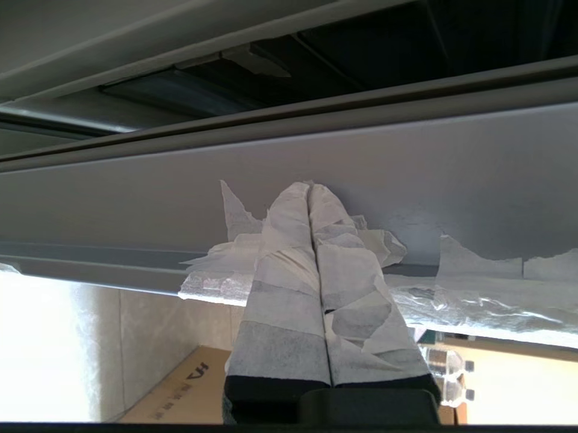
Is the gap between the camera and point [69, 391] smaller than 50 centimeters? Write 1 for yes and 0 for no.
0

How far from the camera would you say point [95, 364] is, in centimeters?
121.4 centimeters

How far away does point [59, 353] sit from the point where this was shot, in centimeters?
111.9 centimeters

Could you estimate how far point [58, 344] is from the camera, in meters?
1.118 meters

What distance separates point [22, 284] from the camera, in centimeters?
104.6 centimeters

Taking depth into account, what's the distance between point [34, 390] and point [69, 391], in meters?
0.107 meters

